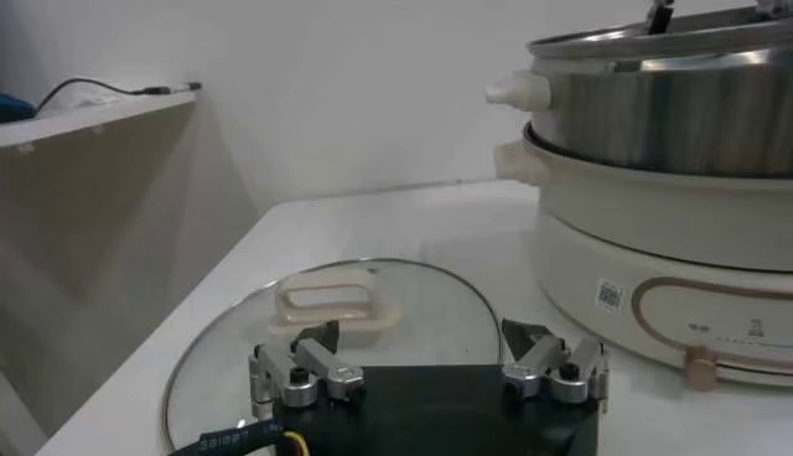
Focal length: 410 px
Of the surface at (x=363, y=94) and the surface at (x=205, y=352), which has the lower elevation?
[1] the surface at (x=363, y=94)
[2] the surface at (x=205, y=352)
[2] the surface at (x=205, y=352)
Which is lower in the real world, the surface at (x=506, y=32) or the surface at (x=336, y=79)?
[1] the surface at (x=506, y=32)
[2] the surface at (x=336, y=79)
[2] the surface at (x=336, y=79)
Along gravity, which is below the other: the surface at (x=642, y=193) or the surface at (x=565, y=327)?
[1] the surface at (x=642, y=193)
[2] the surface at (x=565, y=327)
[2] the surface at (x=565, y=327)
